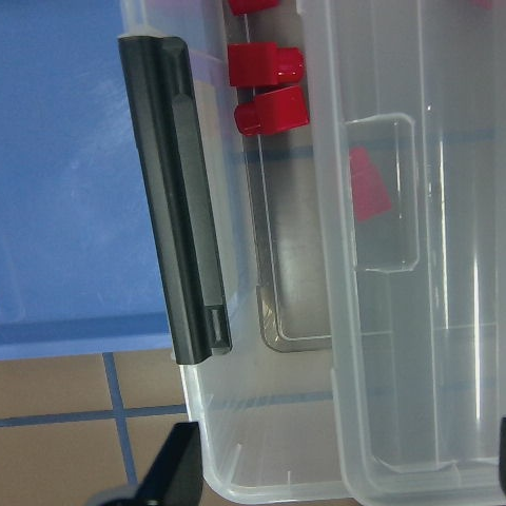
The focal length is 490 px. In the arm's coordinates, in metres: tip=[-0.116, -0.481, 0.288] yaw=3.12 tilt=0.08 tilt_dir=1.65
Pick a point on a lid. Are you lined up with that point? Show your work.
Lid: at (486, 292)
Going straight down, the gripper lands at: (322, 255)
Offset right in the picture ≈ 0.154 m
Offset up in the picture ≈ -0.041 m
Picture right, in the arm's axes = (cos(yaw), sin(yaw)) = (cos(3.12), sin(3.12)) = (-1.000, 0.022)
Picture up, in the arm's axes = (-sin(yaw), cos(yaw)) = (-0.022, -1.000)
Move = offset right × picture right + offset up × picture up = 0.154 × (-1.000, 0.022) + (-0.041) × (-0.022, -1.000) = (-0.153, 0.044) m
New position = tip + move = (-0.116, -0.481) + (-0.153, 0.044) = (-0.269, -0.437) m
Distance to move = √((-0.153)² + 0.044²) = 0.159 m
Lined up (within 0.02 m)? 0.159 ≥ 0.02, so no
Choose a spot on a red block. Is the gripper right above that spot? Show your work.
Red block: at (277, 111)
Going straight down, the gripper lands at: (322, 255)
Offset right in the picture ≈ -0.034 m
Offset up in the picture ≈ 0.124 m
Picture right, in the arm's axes = (cos(yaw), sin(yaw)) = (cos(3.12), sin(3.12)) = (-1.000, 0.022)
Picture up, in the arm's axes = (-sin(yaw), cos(yaw)) = (-0.022, -1.000)
Move = offset right × picture right + offset up × picture up = -0.034 × (-1.000, 0.022) + 0.124 × (-0.022, -1.000) = (0.031, -0.125) m
New position = tip + move = (-0.116, -0.481) + (0.031, -0.125) = (-0.085, -0.606) m
Distance to move = √(0.031² + (-0.125)²) = 0.129 m
Lined up (within 0.02 m)? 0.129 ≥ 0.02, so no
